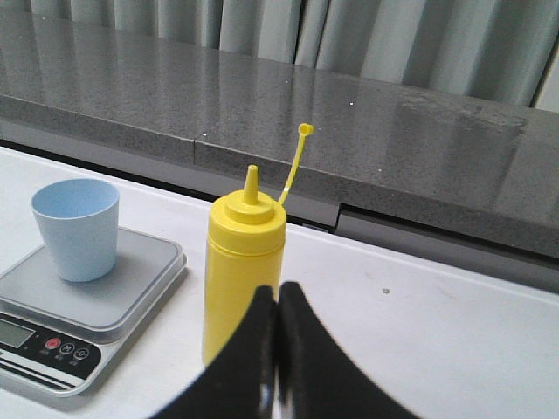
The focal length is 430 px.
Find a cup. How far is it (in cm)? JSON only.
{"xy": [74, 209], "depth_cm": 42.8}
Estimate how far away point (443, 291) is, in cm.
53.5
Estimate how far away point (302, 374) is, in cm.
7.4
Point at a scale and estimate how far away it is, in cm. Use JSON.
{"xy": [63, 327], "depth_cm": 39.2}
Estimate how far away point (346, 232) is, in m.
0.62
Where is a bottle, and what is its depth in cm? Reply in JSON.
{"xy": [247, 224], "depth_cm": 32.1}
